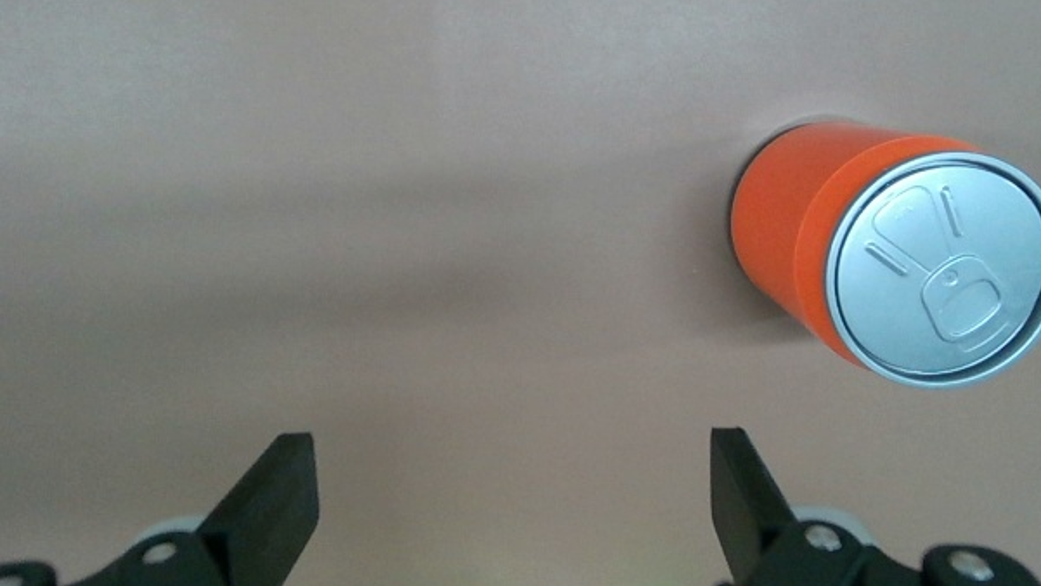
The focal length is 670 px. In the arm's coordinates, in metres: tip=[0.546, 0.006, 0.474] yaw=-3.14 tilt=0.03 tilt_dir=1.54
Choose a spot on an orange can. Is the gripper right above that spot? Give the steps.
Orange can: at (913, 248)
Spot straight below the gripper: (542, 183)
Error right in the image ~ 0.249 m
Error up in the image ~ -0.020 m
Image right, in the arm's axes = (cos(yaw), sin(yaw)) = (cos(-3.14), sin(-3.14)) = (-1.000, -0.002)
Image up, in the arm's axes = (-sin(yaw), cos(yaw)) = (0.002, -1.000)
Move = error right * image right + error up * image up = 0.249 * (-1.000, -0.002) + (-0.020) * (0.002, -1.000) = (-0.249, 0.020) m
New position = tip + move = (0.546, 0.006) + (-0.249, 0.020) = (0.297, 0.026) m
Distance to move = sqrt((-0.249)**2 + 0.020**2) = 0.250 m
Lined up (within 0.02 m)? 0.250 >= 0.02, so no
